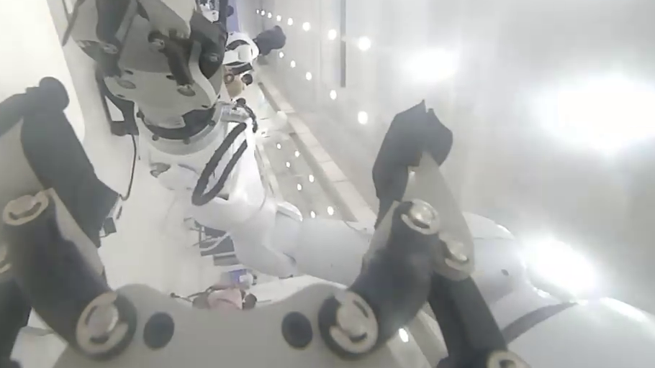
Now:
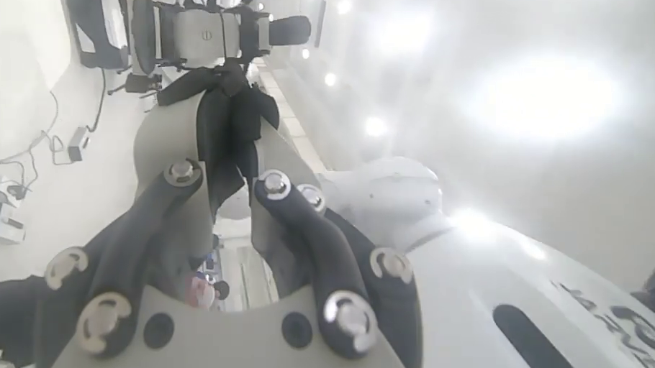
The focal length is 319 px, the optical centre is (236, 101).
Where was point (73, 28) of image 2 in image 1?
[103, 101]
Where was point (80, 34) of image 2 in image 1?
[109, 105]
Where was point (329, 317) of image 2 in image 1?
on the gripper
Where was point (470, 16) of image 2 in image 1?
[501, 37]
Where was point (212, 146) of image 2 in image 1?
hidden
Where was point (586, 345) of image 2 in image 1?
out of view
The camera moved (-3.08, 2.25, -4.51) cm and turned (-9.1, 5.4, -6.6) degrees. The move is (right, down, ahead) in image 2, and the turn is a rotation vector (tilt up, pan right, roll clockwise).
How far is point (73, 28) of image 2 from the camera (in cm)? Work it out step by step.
Same point in image 1: (103, 101)
Lens distortion: small
With the camera's turn undone = (103, 101) rotated by (9.1, -5.4, 6.6) degrees = (67, 31)
Shift in x = 67 - 73 = -6 px, too small to triangulate
Depth by eye ~ 231.7 cm
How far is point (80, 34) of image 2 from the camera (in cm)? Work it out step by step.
Same point in image 1: (109, 105)
Lens distortion: small
With the camera's turn undone = (109, 105) rotated by (9.1, -5.4, 6.6) degrees = (74, 36)
Shift in x = 74 - 80 = -6 px, too small to triangulate
Depth by eye ~ 237.3 cm
